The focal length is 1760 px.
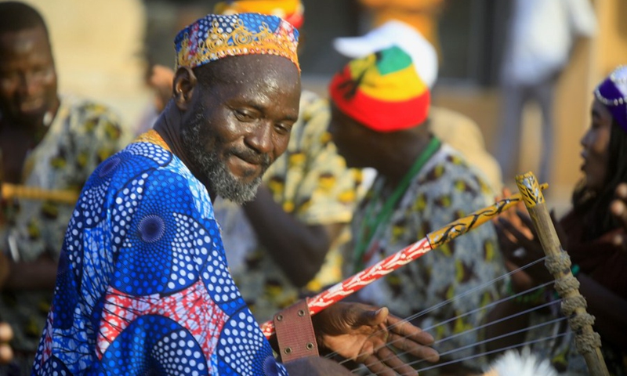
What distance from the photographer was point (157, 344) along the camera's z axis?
4.09 meters

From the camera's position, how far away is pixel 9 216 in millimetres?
8457

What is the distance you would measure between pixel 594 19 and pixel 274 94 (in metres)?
14.0

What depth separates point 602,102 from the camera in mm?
6940

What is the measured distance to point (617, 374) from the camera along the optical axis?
6463 mm

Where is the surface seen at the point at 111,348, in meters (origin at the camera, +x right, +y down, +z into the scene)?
(-0.48, 0.38, 4.17)

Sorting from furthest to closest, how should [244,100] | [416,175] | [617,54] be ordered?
[617,54], [416,175], [244,100]

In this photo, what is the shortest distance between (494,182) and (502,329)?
503cm

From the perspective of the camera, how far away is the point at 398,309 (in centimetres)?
772

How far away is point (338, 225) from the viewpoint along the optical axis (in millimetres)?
8529

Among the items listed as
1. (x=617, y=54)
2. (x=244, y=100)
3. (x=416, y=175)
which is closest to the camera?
(x=244, y=100)

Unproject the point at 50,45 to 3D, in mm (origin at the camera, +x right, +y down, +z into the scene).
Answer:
(-1258, -684, 8435)

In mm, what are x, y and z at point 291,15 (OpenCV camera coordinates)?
(-114, -915, 9338)

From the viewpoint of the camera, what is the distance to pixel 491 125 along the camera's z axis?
2057 cm

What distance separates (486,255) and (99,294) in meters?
3.48

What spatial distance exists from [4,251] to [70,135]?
0.65 meters

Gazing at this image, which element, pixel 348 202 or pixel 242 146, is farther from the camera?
pixel 348 202

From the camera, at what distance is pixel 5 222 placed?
333 inches

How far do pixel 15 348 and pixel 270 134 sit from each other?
3.80 meters

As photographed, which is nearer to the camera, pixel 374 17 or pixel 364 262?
pixel 364 262

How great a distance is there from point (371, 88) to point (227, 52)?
3497mm

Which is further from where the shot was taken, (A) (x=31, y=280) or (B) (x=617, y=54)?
(B) (x=617, y=54)

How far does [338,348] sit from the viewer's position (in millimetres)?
5297
